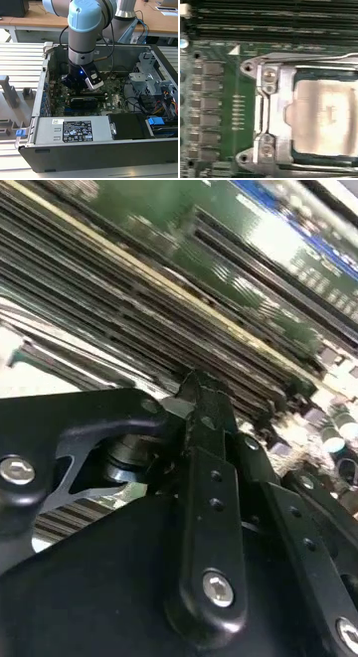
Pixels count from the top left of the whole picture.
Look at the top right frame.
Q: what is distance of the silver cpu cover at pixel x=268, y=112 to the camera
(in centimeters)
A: 16.9
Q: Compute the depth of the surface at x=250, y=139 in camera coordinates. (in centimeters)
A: 17.2
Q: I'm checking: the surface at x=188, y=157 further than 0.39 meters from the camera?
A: no
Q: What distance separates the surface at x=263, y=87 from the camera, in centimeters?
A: 17.1
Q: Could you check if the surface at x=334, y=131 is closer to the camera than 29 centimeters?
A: yes
